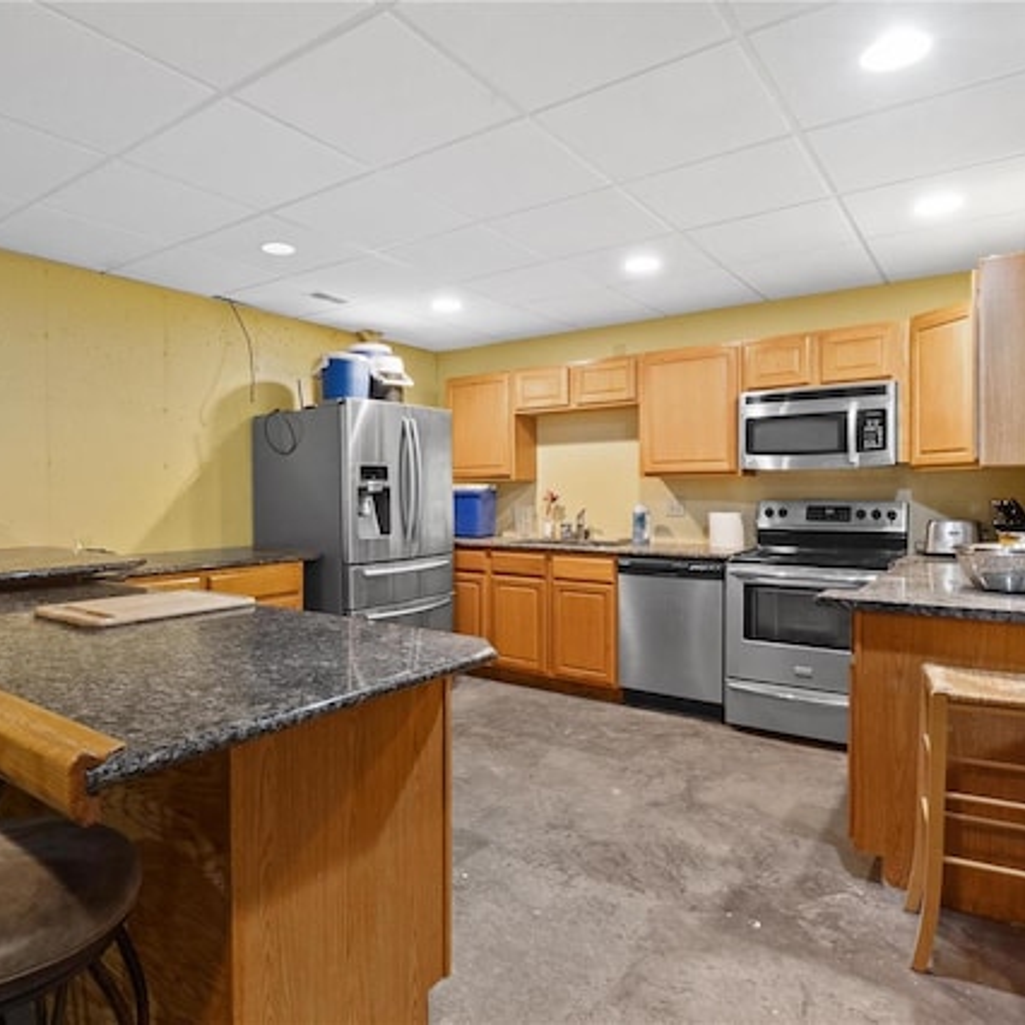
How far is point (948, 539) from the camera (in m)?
3.768
